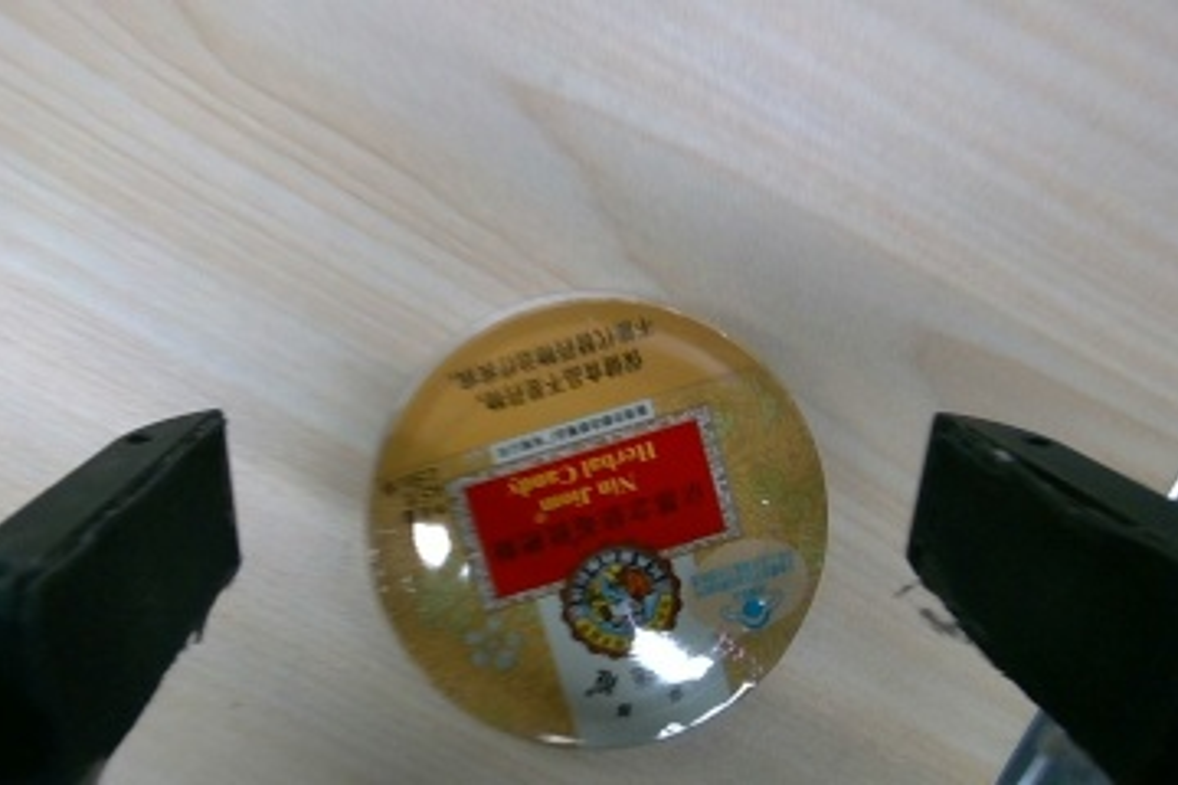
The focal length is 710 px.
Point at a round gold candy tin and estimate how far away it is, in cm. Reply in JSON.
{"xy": [600, 508], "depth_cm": 10.7}
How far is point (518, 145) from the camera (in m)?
0.125
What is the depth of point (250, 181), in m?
0.124
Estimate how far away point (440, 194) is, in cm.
12.5
